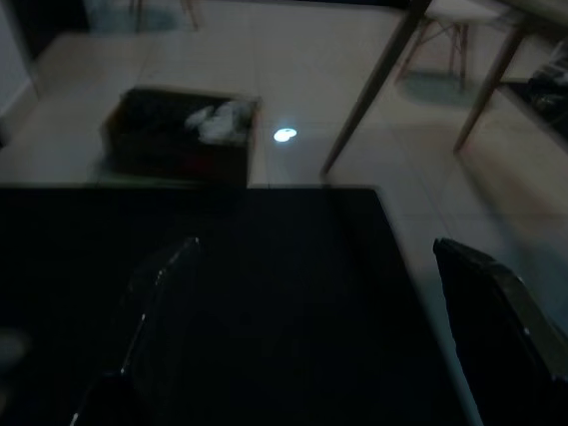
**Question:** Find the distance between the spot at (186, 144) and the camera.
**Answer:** About 118.5 centimetres.

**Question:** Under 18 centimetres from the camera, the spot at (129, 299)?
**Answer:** Yes.

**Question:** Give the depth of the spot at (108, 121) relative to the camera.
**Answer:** About 122.4 centimetres.

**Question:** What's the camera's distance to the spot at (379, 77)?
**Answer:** About 110.3 centimetres.

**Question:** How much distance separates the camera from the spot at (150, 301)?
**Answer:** About 8.0 centimetres.

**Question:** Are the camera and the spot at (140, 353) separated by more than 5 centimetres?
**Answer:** Yes.

